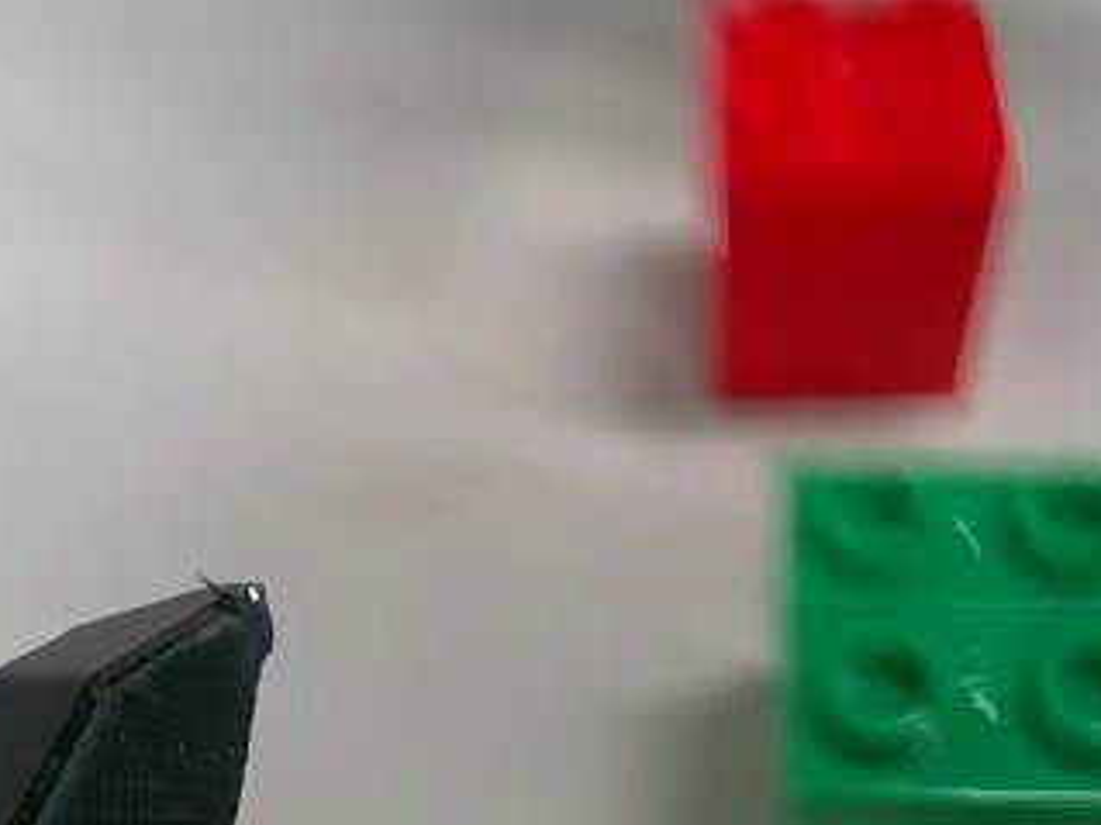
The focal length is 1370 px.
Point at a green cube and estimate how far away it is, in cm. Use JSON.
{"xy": [992, 757], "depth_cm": 9.9}
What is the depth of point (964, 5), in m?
0.142
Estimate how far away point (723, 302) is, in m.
0.145
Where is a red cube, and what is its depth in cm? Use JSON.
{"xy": [864, 160], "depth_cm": 13.2}
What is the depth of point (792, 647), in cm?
10.5
